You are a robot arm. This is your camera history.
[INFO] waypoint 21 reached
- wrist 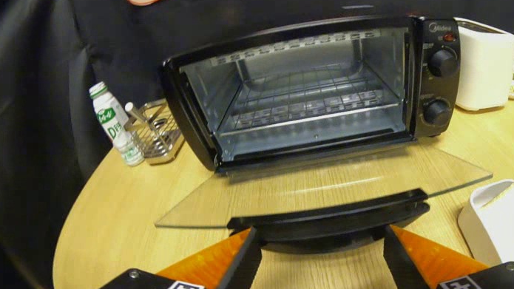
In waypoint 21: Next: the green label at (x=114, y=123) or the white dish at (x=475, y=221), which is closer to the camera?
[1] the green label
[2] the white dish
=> 2
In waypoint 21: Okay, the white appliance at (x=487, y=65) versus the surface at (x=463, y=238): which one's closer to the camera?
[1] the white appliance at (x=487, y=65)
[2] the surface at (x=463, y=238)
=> 2
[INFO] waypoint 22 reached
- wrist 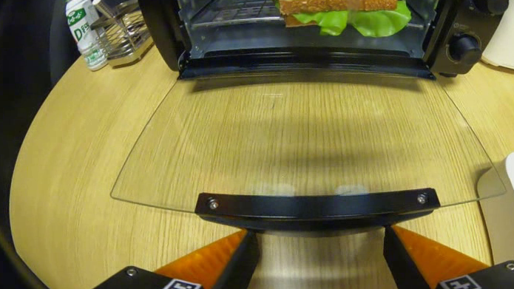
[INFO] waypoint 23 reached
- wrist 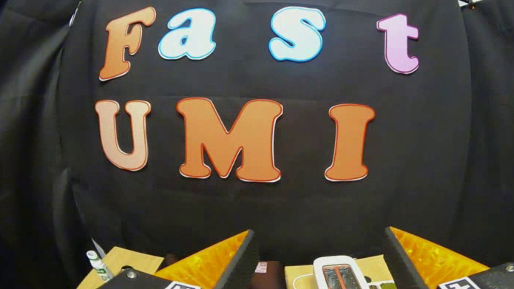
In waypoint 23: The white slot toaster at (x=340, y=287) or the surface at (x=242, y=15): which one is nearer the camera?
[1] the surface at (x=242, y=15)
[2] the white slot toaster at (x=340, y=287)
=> 2
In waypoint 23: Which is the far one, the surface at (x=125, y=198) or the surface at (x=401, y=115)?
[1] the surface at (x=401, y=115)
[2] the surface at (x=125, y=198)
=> 2
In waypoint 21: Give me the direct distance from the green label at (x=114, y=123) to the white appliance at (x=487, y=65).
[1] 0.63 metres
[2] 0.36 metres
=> 1
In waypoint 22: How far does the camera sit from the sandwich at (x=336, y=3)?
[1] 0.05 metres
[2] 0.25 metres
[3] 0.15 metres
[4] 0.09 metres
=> 3
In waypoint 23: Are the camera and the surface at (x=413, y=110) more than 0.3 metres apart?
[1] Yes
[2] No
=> 1
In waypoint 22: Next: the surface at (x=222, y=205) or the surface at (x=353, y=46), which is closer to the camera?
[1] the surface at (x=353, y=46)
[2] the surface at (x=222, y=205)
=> 2
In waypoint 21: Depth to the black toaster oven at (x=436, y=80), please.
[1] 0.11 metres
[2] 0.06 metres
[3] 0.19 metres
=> 3
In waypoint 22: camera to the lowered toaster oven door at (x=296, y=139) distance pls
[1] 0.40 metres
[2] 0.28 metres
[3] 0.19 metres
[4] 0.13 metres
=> 3
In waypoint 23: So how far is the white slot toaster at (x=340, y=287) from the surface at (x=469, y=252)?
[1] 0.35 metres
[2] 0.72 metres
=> 2
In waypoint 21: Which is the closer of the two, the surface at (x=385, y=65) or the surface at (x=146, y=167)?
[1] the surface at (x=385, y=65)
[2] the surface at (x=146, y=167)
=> 1
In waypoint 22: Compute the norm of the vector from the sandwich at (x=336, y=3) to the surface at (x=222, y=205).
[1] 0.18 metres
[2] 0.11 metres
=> 1
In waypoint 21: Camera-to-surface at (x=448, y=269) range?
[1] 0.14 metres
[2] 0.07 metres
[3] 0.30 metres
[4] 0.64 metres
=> 2
